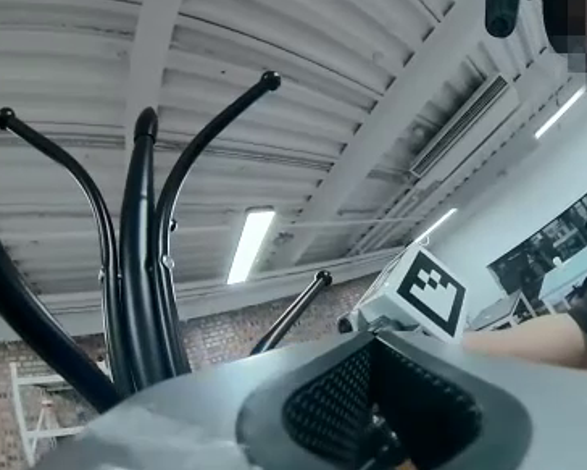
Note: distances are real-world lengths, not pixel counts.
Q1. Can you measure point (532,121) to point (366,0)?
A1. About 3.82 meters.

Q2. What distance is point (402,120) from the camera at?
A2. About 1.66 meters.

Q3. From the camera's point of view, is point (366,0) or point (532,121) farther away?
A3. Point (532,121).

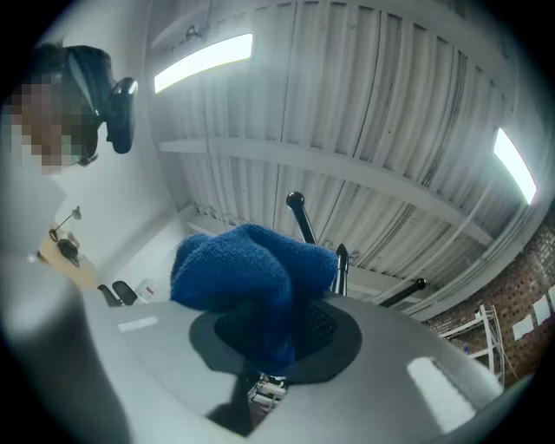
Q4. Can you measure point (214,213) to the cloth near (246,278)?
A4. About 2.82 meters.

Q5. What distance is the cloth near (246,278) from the camera at?
A5. About 0.07 meters.

Q6. From the camera's point of view, is point (274,183) or point (214,213) farther away?
A6. Point (214,213).

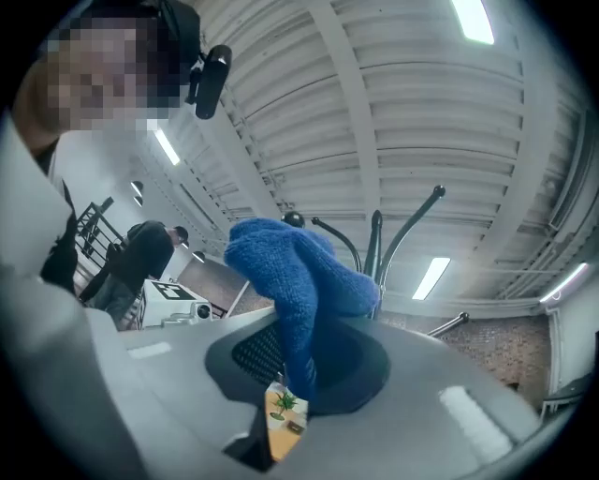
Q7. Can you measure point (401,168) to point (335,311)?
A7. About 1.65 meters.

Q8. What distance is point (401,168) from the camera at?
A8. About 1.18 meters.

Q9. From the camera's point of view, is point (227,211) or point (335,311) farther away?
A9. Point (227,211).

